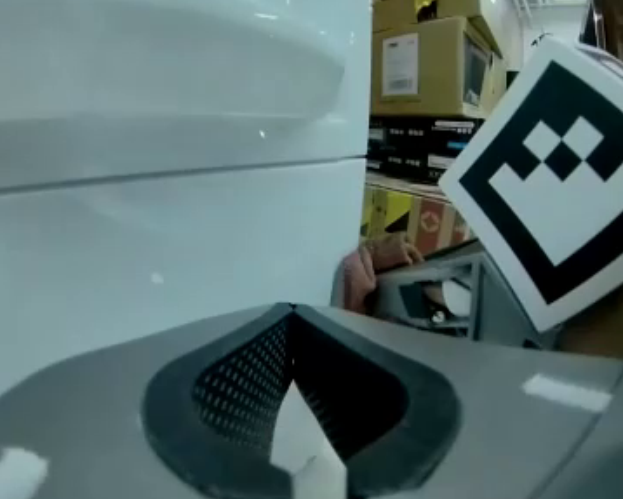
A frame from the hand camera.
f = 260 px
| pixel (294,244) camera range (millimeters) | 146 |
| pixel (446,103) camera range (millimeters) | 485 |
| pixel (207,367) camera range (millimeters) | 70 |
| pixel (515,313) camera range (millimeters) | 77 |
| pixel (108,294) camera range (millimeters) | 88 |
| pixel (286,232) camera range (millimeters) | 138 |
